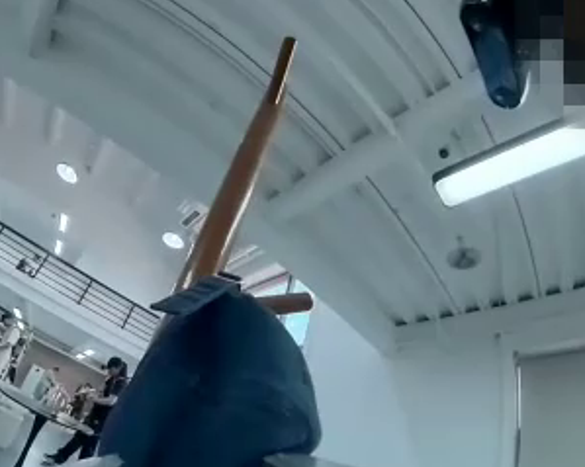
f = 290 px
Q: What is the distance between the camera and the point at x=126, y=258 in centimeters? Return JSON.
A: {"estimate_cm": 624}
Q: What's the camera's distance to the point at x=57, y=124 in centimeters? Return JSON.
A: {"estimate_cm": 473}
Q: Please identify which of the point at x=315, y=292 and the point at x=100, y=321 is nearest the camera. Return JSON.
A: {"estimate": "point at x=315, y=292"}
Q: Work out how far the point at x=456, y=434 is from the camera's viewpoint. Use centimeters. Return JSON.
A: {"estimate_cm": 214}
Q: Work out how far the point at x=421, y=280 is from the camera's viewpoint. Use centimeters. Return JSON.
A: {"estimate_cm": 252}
